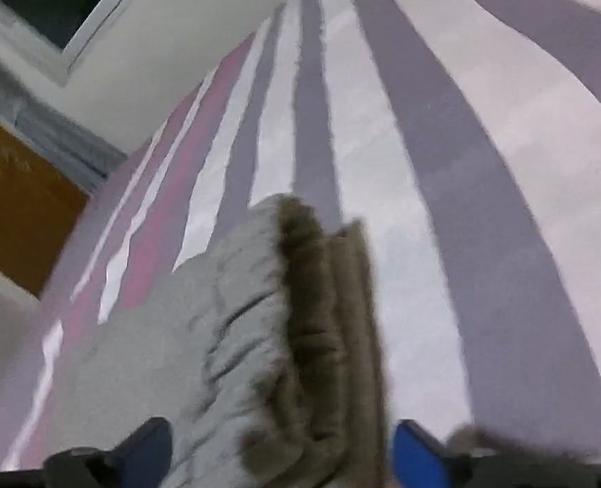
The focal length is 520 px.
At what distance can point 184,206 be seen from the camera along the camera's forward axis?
61.5cm

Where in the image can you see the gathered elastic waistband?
[289, 336]

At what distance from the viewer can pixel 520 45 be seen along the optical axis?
0.29 metres

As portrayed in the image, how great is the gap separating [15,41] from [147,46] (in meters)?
0.62

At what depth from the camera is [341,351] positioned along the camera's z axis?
21.6 cm

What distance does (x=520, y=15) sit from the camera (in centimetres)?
31.2

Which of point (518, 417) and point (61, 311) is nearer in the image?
point (518, 417)

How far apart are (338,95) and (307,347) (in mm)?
307

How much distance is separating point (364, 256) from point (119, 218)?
756 millimetres

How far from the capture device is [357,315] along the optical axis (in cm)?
23.8

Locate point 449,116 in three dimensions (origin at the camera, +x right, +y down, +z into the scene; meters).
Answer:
(0.090, -0.079, 0.300)

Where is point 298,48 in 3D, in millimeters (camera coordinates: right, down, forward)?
(-1, -286, 711)

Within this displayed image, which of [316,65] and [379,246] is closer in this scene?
[379,246]

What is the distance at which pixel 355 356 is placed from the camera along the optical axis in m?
0.22

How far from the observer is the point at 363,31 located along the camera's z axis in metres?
0.53

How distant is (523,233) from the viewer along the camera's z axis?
201mm

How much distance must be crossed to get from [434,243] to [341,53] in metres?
0.36

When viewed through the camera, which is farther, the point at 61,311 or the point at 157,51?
the point at 157,51
